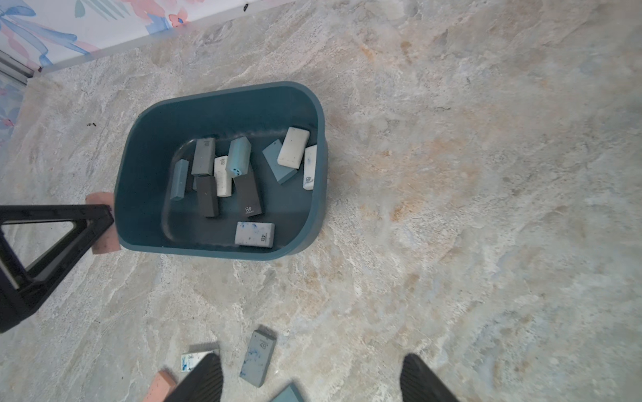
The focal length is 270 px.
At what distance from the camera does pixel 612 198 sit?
0.23 meters

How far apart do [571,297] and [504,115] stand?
158 mm

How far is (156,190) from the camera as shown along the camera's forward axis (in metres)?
0.34

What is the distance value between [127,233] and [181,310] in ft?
0.33

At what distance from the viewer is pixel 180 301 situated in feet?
1.04

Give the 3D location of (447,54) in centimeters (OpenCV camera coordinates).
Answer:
(13.5, -14.5, 30.1)

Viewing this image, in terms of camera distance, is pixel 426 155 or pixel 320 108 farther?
pixel 426 155

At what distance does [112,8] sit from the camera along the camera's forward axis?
1.484ft

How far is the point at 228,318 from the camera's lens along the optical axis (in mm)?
293

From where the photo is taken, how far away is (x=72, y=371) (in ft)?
1.10

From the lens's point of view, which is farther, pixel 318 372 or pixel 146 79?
pixel 146 79

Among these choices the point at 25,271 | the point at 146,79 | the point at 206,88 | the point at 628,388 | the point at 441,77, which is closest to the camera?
the point at 25,271

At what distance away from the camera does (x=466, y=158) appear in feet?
0.88

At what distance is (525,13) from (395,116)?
6.18 inches

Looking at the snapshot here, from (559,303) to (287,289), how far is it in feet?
0.78

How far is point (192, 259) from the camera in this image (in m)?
0.33

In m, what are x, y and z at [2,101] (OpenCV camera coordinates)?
(-0.665, -0.192, 0.553)
